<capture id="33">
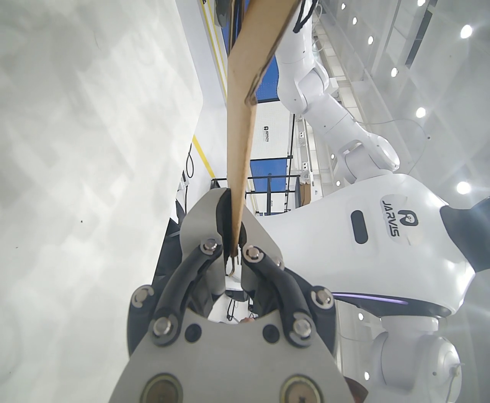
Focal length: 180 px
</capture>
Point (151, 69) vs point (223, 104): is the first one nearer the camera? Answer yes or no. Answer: yes
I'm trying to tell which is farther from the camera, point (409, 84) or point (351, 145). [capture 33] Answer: point (409, 84)
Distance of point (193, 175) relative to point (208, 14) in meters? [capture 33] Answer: 2.17
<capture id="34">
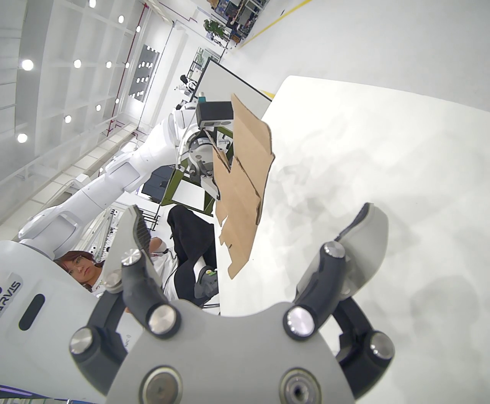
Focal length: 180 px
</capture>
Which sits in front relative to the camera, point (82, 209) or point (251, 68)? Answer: point (82, 209)
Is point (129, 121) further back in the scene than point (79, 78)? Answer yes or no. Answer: yes
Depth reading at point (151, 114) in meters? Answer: 6.65
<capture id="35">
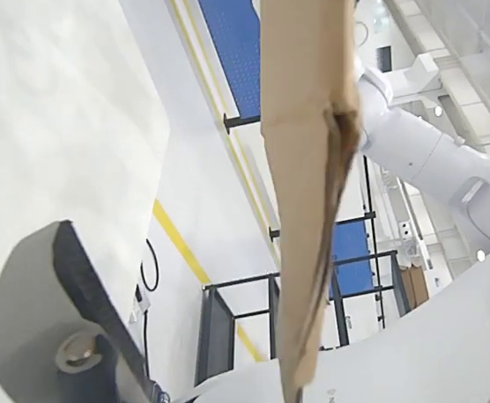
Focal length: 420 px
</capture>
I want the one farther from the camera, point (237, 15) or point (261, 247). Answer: point (261, 247)
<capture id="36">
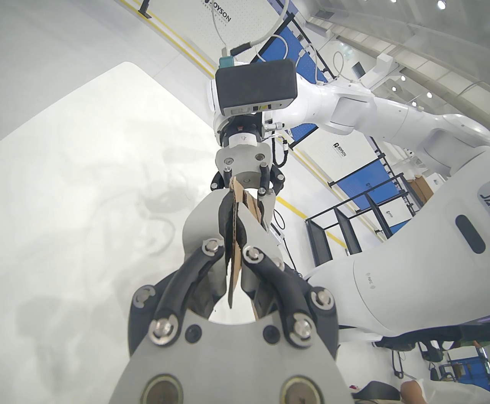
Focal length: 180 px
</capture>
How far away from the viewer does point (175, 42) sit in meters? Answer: 2.27
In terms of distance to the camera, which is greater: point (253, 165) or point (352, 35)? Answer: point (352, 35)
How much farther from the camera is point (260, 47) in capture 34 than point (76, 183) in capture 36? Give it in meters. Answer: 3.33
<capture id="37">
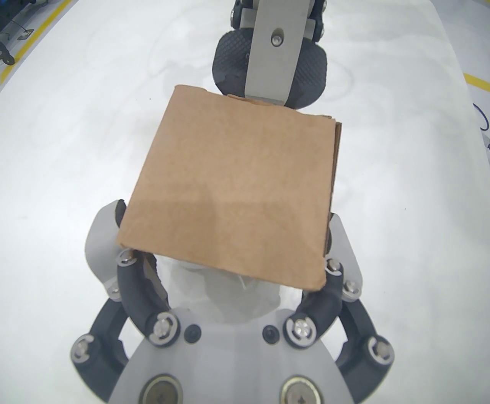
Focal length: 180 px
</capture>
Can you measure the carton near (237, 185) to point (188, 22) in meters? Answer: 0.28
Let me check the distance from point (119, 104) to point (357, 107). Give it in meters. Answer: 0.26
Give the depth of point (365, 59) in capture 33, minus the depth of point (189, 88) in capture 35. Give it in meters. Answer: 1.32
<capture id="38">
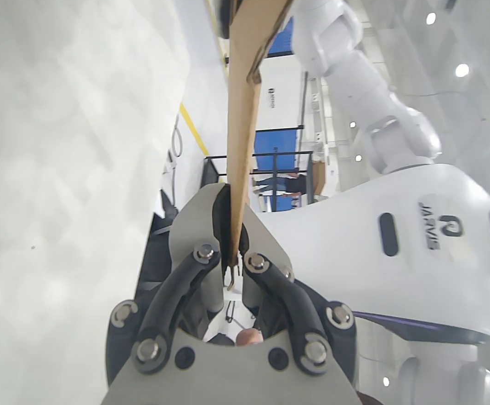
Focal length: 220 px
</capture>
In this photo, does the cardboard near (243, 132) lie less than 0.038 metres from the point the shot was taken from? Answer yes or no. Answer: no
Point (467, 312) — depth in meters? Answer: 0.28
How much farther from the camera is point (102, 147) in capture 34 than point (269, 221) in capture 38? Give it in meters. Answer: 5.53
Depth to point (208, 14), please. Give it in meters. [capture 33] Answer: 2.18
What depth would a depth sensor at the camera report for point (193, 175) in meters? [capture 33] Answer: 1.87
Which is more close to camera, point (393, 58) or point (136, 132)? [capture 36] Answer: point (136, 132)
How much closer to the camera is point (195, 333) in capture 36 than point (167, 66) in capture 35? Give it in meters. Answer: 2.61
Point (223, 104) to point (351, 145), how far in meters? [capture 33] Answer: 2.84
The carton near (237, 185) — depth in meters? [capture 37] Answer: 0.07
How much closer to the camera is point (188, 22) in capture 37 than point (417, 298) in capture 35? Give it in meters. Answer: 1.69
